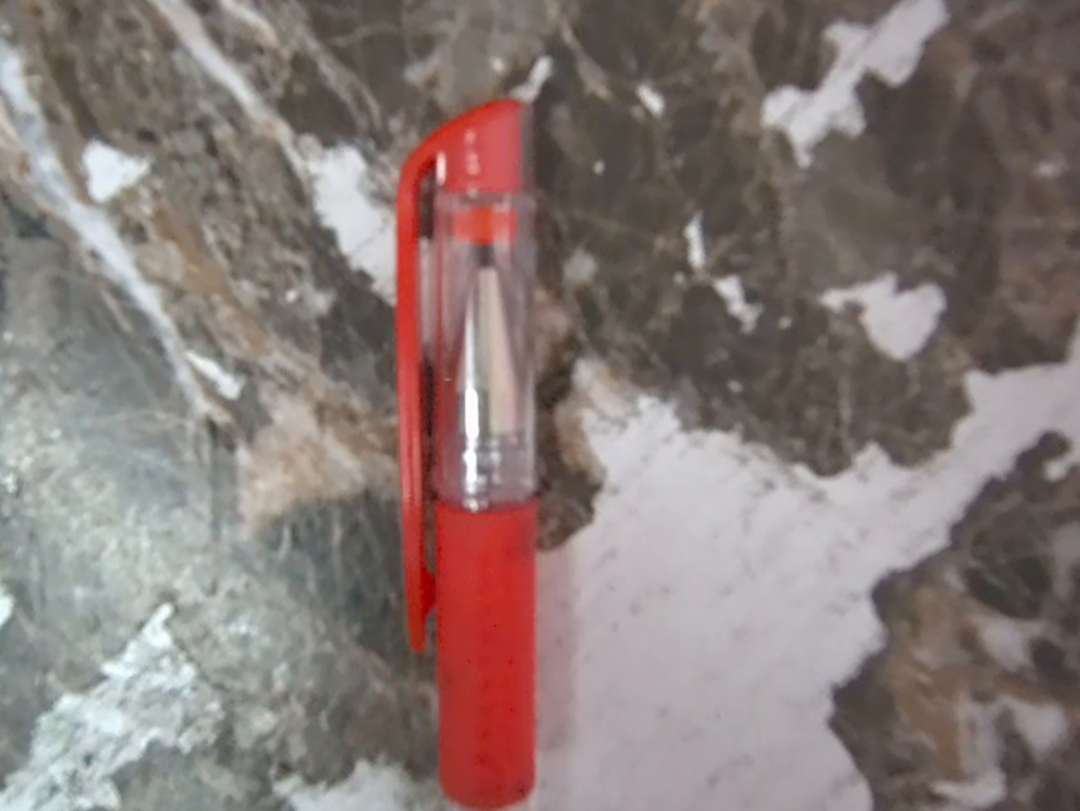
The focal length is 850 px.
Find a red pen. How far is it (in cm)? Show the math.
Position in the image: (464, 246)
Edges: (399, 458), (534, 456)
Apparent span = sqrt((534 - 399)^2 + (458 - 456)^2) = 135 px
Actual span ≈ 1.4 cm
Distance from the camera = focal length * actual span / apparent span = 850 * 1.4 / 135 = 8.8 cm
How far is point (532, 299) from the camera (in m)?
0.09
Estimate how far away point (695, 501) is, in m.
0.09
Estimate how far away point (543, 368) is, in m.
0.09
